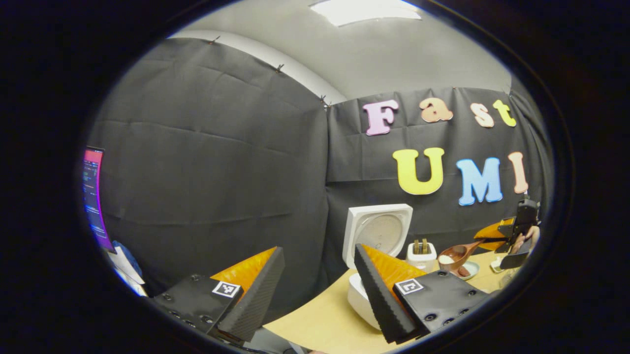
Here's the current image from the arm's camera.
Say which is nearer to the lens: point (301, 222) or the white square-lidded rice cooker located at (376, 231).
Going with the white square-lidded rice cooker located at (376, 231).
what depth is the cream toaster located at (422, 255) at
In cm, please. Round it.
Roughly 46 centimeters from the viewpoint.
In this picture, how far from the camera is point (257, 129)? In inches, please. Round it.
32 inches, roughly.
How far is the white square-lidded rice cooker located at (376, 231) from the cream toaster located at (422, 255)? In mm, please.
Approximately 280 millimeters.
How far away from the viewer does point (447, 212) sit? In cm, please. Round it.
Maybe 70 centimeters.
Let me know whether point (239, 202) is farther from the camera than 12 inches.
yes
